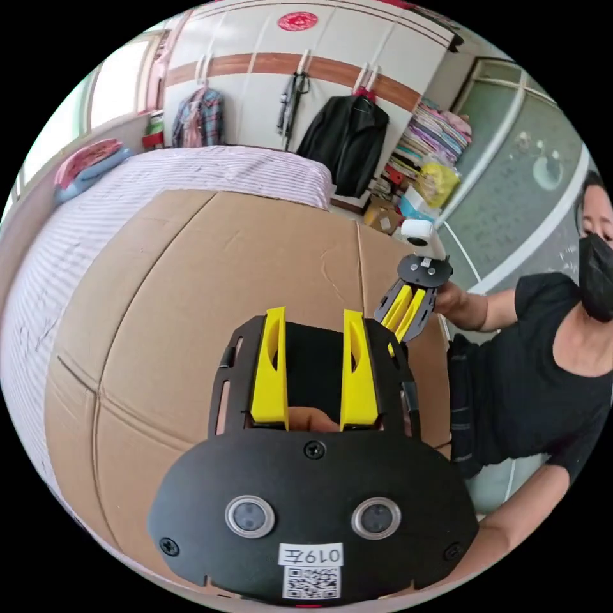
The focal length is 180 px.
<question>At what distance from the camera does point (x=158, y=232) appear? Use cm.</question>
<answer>Around 42.7 cm.</answer>
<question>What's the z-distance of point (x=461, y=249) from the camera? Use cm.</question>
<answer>Roughly 152.4 cm from the viewpoint.</answer>
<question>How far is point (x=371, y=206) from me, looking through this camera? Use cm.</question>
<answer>202.7 cm.</answer>
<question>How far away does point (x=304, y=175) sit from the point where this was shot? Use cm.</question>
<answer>About 86.7 cm from the camera.</answer>
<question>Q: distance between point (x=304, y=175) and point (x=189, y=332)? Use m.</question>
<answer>Estimated: 1.013 m.</answer>
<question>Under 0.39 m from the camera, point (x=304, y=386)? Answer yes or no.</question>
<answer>Yes</answer>
